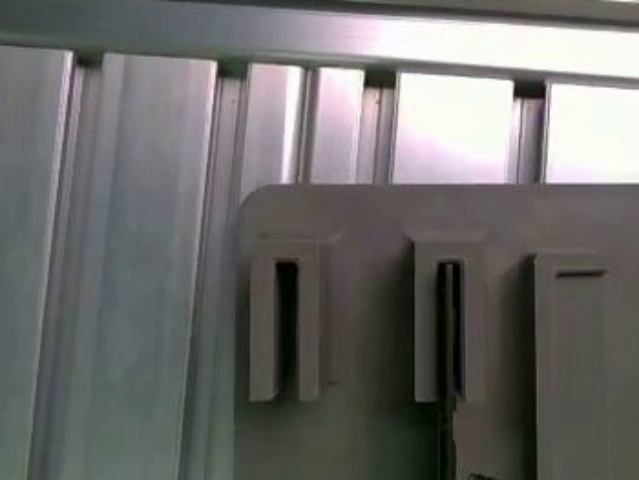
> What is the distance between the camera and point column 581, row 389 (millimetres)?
167 millimetres
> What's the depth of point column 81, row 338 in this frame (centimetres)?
19.5 centimetres
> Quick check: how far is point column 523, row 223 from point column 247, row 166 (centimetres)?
7.2 centimetres
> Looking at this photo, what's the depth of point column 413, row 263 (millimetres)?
180 millimetres
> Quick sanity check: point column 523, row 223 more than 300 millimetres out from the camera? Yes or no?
no
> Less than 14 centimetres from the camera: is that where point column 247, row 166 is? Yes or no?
no
